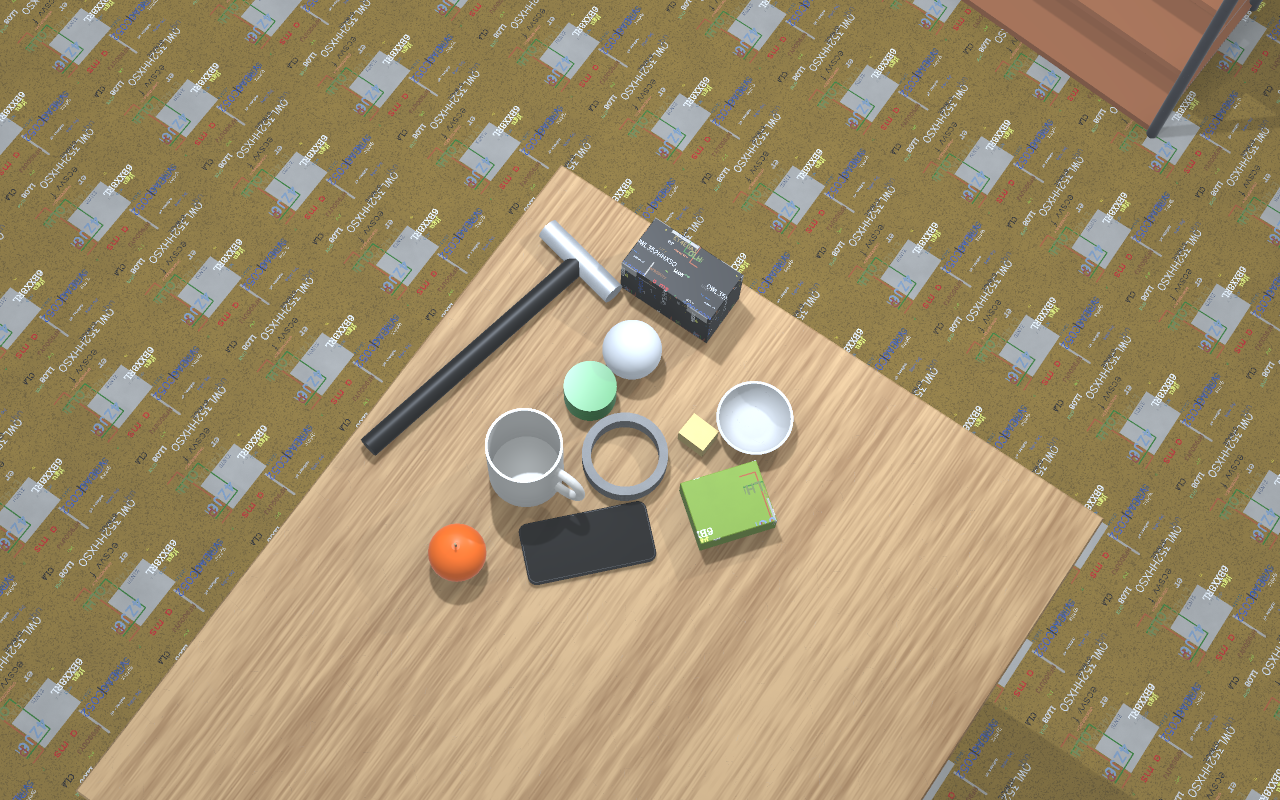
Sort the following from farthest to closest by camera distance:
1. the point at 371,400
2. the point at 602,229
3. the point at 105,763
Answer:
the point at 371,400 > the point at 602,229 > the point at 105,763

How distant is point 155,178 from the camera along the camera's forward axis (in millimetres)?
3238

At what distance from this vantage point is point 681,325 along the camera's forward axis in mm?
2422

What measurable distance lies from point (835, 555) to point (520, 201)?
3.565 feet

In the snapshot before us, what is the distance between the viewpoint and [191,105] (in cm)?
327.7

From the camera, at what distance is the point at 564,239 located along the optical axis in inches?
95.58

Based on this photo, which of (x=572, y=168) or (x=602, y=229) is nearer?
(x=602, y=229)

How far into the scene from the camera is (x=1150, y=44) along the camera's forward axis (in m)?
3.13

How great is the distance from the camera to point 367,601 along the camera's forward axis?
7.609 ft

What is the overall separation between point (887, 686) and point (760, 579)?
7.07 inches

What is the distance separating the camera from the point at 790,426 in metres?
2.36

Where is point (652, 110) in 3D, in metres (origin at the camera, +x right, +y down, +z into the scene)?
(0.019, -0.448, 3.295)

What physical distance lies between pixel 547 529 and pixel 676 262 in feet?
1.08

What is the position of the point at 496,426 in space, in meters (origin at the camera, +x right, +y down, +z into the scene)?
(-0.154, 0.029, 2.293)

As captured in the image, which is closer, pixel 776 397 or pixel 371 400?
pixel 776 397

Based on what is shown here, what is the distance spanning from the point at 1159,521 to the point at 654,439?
1.06m

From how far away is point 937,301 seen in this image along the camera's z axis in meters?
3.21
